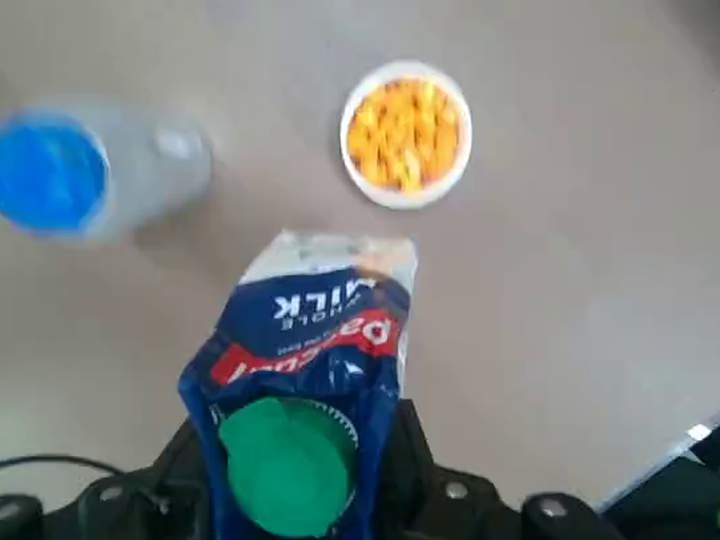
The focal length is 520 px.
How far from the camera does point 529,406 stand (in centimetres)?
60.0

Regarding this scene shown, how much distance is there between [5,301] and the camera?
0.53 meters

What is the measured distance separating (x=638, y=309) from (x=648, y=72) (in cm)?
24.8

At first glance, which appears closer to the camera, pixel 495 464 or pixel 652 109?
pixel 652 109

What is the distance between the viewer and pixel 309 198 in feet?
1.72

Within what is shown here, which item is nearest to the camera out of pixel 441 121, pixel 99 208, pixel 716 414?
pixel 99 208

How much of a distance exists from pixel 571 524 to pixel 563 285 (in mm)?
508

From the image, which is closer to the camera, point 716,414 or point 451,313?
point 451,313

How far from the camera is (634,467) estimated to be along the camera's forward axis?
0.63 m

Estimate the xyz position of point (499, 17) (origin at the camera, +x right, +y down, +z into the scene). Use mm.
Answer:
(134, -242, 492)

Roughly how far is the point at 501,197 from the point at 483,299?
0.365ft

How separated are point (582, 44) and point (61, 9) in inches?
19.61

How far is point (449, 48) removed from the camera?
1.627 ft

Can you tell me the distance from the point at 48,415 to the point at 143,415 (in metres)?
0.11

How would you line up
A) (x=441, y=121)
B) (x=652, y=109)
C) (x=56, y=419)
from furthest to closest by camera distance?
(x=56, y=419), (x=652, y=109), (x=441, y=121)

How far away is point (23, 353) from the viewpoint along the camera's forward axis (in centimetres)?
54.3

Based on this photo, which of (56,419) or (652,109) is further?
(56,419)

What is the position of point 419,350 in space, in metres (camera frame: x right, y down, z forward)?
(0.065, 0.089, 0.573)

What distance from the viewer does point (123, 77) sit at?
481mm

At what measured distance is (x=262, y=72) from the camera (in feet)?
1.60

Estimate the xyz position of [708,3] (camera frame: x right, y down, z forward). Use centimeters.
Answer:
(33.6, -25.8, 50.2)

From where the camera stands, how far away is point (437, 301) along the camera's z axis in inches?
22.04

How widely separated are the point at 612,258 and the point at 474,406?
0.22 m
